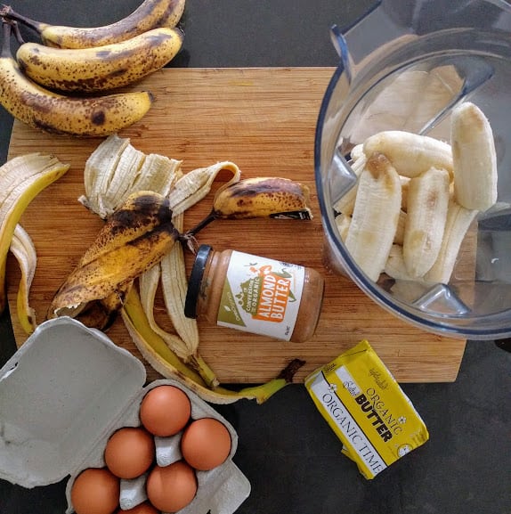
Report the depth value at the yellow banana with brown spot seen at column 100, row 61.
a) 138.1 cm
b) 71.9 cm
b
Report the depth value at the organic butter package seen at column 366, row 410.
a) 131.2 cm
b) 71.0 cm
b
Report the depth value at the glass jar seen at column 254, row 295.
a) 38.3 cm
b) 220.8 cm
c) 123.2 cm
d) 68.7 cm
d
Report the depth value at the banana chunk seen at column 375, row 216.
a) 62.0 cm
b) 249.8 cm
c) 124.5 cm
a
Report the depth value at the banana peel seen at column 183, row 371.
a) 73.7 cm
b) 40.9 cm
a
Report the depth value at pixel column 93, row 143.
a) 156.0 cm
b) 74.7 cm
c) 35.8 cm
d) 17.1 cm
b
